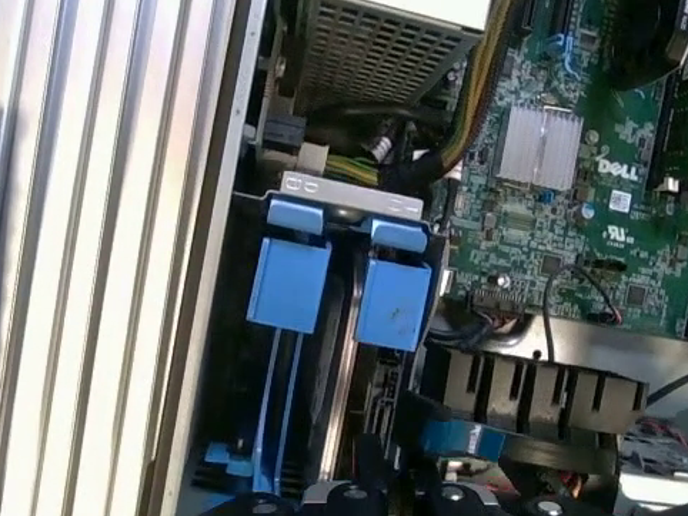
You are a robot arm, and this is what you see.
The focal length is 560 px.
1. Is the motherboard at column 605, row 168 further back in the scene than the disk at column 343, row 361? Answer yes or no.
Yes.
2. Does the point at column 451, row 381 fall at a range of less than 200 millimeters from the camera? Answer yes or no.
No.
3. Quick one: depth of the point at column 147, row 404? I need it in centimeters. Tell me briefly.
From the viewpoint of this photo, the point at column 147, row 404 is 32.3 centimeters away.
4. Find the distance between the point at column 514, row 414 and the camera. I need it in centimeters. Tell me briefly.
The point at column 514, row 414 has a depth from the camera of 24.8 centimeters.
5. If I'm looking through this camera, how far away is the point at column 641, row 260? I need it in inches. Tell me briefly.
The point at column 641, row 260 is at a depth of 13.3 inches.
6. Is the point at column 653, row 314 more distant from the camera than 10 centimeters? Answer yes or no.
Yes.
